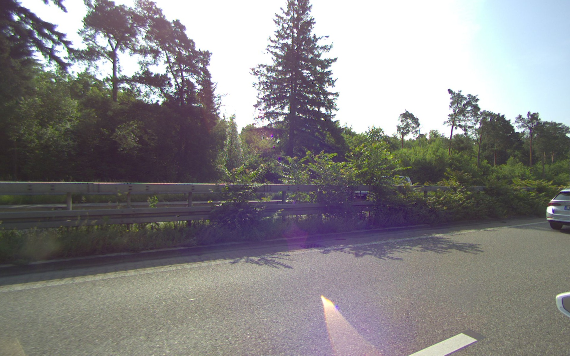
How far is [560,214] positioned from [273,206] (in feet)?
26.6

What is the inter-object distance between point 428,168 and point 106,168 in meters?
49.0

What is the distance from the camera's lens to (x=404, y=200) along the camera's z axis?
33.7ft

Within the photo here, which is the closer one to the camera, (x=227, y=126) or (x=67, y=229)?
(x=67, y=229)

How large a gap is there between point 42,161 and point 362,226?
91.4 ft

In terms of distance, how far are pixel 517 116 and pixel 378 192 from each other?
3642 inches

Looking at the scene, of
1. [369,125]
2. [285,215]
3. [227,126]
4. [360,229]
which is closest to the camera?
[285,215]

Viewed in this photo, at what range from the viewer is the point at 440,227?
960 centimetres

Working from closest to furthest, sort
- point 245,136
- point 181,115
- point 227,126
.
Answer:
1. point 181,115
2. point 227,126
3. point 245,136

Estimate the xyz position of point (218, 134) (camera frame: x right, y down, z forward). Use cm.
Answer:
(-1049, -676, 4491)

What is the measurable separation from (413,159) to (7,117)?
52514 millimetres

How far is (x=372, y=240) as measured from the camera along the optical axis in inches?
288

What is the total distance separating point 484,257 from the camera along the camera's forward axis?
5.88 meters

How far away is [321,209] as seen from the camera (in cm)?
851

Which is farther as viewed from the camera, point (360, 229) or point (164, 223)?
point (360, 229)

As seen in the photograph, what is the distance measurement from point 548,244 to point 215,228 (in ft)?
26.6

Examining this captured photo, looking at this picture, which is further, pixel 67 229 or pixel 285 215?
pixel 285 215

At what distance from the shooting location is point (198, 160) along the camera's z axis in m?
31.3

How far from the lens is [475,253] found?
618cm

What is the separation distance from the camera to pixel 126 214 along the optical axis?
243 inches

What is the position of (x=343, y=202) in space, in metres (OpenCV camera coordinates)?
(1.72, 0.65, 9.02)

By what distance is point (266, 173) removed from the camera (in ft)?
139

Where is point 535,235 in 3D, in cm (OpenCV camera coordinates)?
(703, 152, 827)
